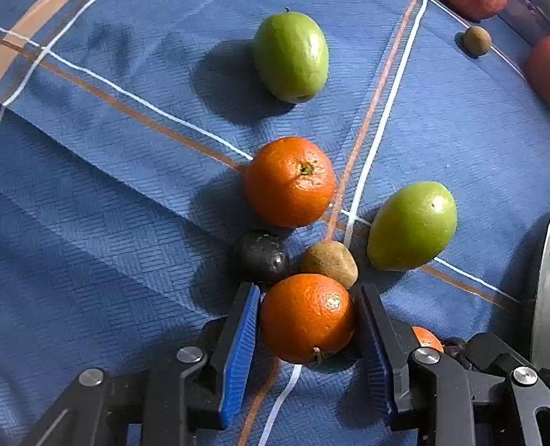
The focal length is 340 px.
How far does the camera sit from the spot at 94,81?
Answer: 145 millimeters, roughly.
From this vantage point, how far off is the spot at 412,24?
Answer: 208 millimeters, roughly.
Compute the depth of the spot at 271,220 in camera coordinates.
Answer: I'd estimate 142 millimeters.
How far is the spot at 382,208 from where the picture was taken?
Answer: Approximately 157 millimeters.
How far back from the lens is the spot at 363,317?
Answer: That's 101 millimeters.
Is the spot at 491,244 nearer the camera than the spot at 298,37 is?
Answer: Nope
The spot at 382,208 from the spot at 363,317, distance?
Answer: Straight line: 72 millimeters.
